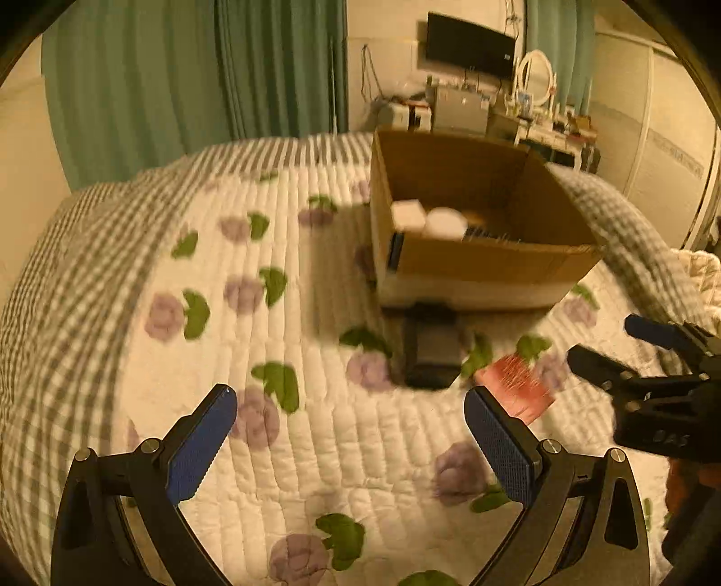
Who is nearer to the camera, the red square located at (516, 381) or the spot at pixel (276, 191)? The red square located at (516, 381) is nearer the lens.
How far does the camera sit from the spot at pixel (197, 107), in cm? That's 113.7 cm.
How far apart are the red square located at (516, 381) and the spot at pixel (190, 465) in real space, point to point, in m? Close to 0.244 m.
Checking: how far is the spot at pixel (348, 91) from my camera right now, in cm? About 157.2 cm from the camera.
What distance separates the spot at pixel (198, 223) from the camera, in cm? Somewhere near 27.6 cm.
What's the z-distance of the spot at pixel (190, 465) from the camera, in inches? The camera is 2.5 in from the spot at pixel (190, 465).
